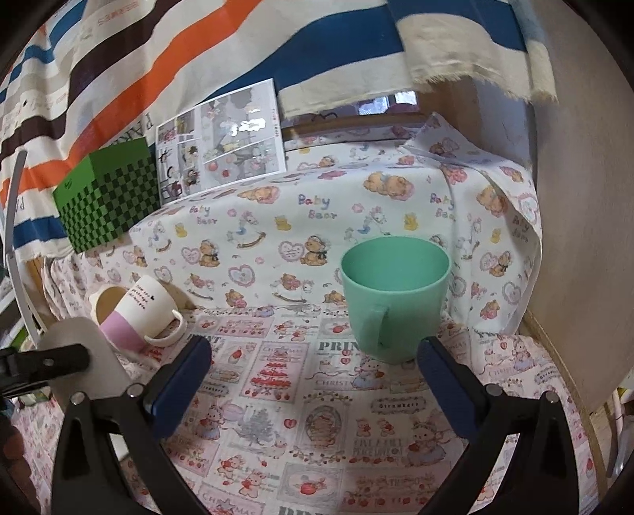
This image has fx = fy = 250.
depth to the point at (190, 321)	0.303 m.
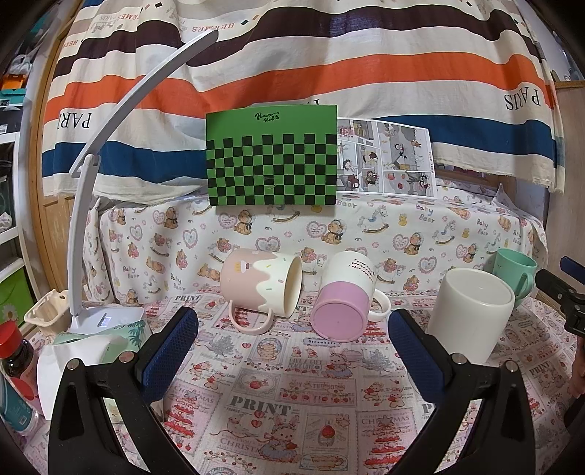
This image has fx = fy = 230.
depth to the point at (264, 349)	0.233 m.
